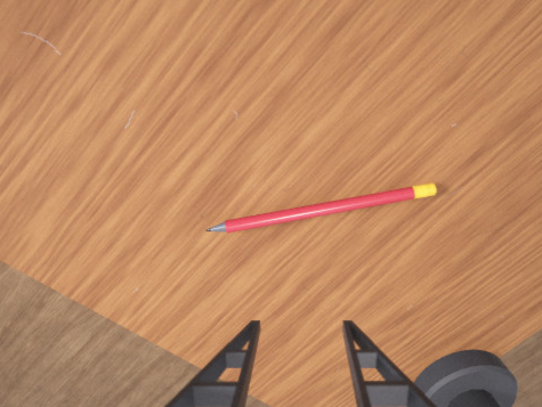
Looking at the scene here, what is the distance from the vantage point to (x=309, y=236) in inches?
8.69

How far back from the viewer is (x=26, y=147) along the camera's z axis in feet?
0.651

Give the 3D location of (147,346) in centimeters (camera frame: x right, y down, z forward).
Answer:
(-51.3, 60.5, 143.7)

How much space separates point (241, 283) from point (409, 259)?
0.120 metres

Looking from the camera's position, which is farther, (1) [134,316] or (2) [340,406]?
(2) [340,406]

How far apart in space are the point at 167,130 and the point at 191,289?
0.106 metres

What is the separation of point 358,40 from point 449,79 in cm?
5.6

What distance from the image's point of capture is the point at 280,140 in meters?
0.198

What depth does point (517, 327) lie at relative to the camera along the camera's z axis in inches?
10.06

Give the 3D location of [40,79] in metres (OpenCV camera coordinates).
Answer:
(-0.113, -0.061, 0.186)

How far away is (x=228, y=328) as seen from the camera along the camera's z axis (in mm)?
248

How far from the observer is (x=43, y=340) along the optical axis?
4.628 feet

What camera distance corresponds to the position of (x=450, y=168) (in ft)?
0.672

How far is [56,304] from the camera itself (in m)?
1.350

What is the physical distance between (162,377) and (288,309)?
153.0 centimetres
